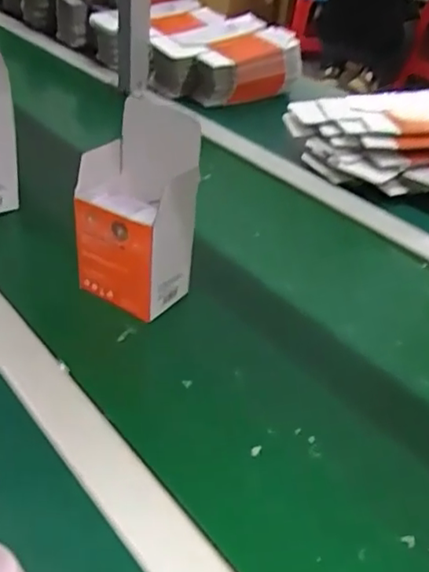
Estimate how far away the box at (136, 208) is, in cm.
55.2
